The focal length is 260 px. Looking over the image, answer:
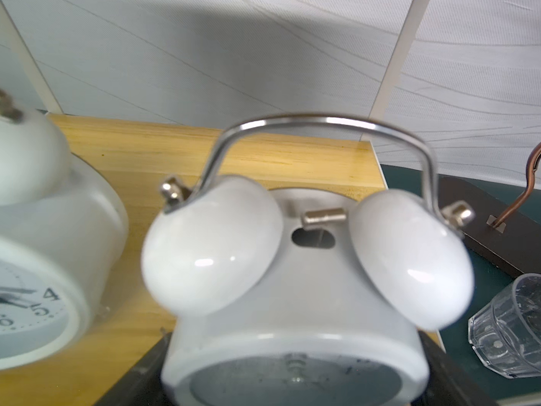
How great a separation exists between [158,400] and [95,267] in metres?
0.053

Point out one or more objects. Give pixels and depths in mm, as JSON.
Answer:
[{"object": "round white twin-bell alarm clock", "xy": [291, 289], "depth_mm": 64}]

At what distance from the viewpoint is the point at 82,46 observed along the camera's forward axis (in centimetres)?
41.2

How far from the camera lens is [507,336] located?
9.85 inches

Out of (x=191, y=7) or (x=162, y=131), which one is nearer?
(x=162, y=131)

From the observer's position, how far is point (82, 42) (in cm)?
40.9

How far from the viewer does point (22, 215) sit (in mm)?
83

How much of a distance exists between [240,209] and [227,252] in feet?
0.035

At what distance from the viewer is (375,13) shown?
33.7cm

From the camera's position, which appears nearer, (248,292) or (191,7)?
(248,292)

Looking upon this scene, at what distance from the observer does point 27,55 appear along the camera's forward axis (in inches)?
7.73

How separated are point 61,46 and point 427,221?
551mm

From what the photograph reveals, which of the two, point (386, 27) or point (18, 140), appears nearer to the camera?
point (18, 140)

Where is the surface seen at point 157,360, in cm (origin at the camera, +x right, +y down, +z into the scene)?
(-3.2, 4.3, 7.7)

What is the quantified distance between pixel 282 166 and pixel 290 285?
164mm

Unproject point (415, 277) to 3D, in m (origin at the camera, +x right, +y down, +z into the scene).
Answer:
(0.035, 0.017, 0.060)

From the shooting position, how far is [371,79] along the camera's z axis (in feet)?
1.301

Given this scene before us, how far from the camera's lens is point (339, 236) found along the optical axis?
7.4cm
